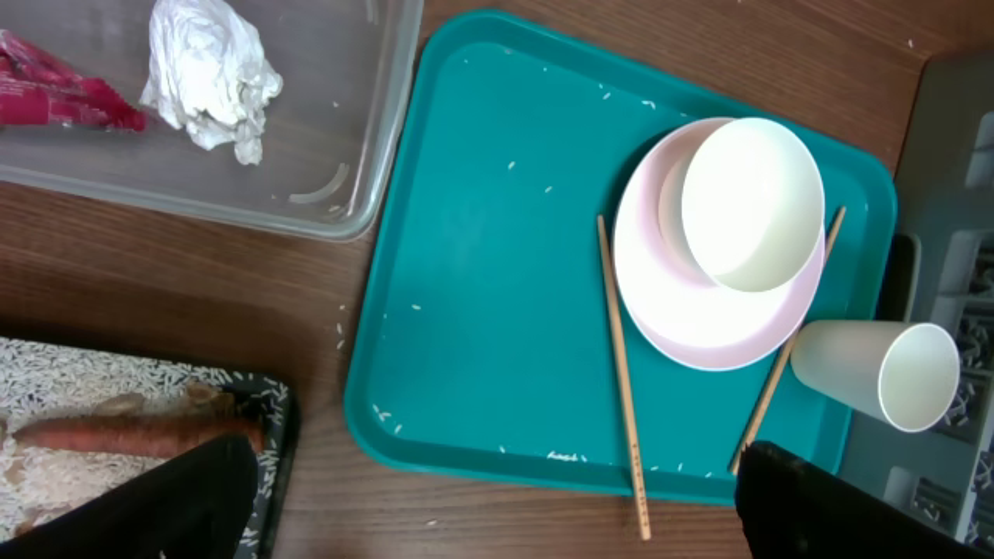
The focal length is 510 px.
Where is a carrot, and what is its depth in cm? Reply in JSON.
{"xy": [126, 430], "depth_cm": 28.6}
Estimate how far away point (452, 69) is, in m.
0.330
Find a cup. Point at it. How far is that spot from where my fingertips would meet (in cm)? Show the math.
Where the fingertips would meet: pixel (493, 459), depth ≈ 9.5 cm
Cup: pixel (878, 373), depth ≈ 33.8 cm
Ahead = object depth - fingertip depth = 33.8 - 9.5 = 24.3 cm
Right of the fingertips ≈ 25.8 cm
Down from the fingertips ≈ 2.9 cm
Straight-line distance = sqrt(ahead^2 + right^2 + down^2) = sqrt(24.3^2 + 25.8^2 + 2.9^2) = 35.6 cm
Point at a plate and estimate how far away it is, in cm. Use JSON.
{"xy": [684, 317], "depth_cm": 38.4}
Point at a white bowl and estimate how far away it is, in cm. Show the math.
Pixel: (749, 204)
Edge pixels: (753, 118), (753, 291)
Size in pixels = 291 - 118 = 173 px
Physical size ≈ 12.0 cm
Distance = focal length * physical size / size in pixels = 510 * 12.0 / 173 = 35.4 cm
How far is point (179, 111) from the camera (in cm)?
25.9
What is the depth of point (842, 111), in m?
0.421
